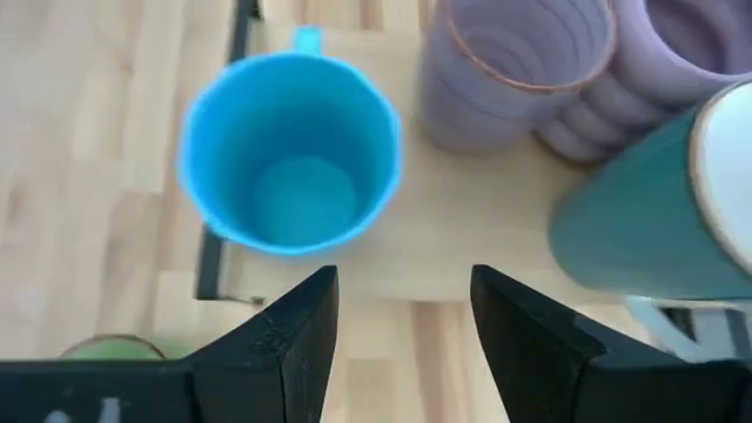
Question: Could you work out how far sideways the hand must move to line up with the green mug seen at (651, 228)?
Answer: Approximately 11.9 cm right.

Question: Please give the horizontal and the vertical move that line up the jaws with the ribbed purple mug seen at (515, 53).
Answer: 7.9 cm right and 6.6 cm up in the gripper frame.

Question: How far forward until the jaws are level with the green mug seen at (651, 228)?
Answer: 6.6 cm more.

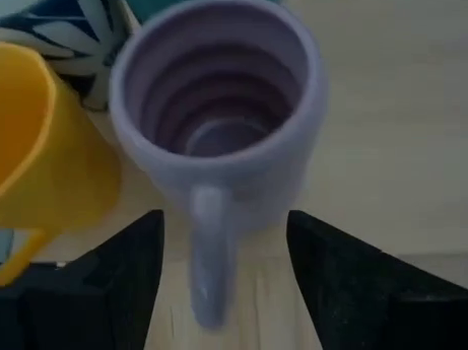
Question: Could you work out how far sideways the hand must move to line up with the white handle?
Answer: Approximately 0.7 cm left.

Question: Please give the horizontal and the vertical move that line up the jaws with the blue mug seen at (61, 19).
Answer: 7.8 cm left and 7.0 cm up in the gripper frame.

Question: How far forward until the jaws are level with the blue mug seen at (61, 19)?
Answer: 7.5 cm more.

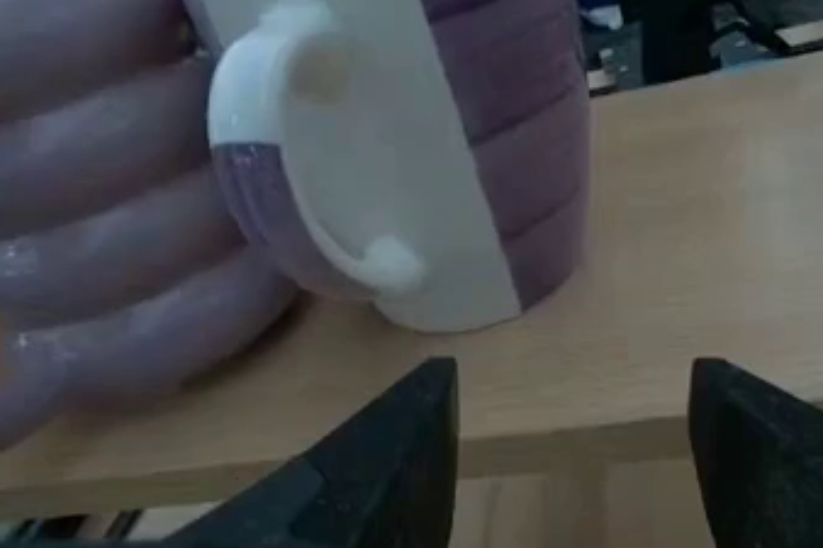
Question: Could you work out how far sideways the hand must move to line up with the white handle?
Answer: Approximately 5.1 cm left.

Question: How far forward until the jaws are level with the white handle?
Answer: 4.1 cm more.

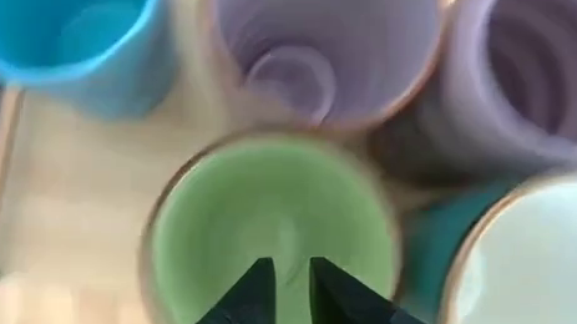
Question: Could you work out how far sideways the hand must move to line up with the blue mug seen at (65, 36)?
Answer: Approximately 12.1 cm left.

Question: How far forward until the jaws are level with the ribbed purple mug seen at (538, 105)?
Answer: 9.8 cm more.

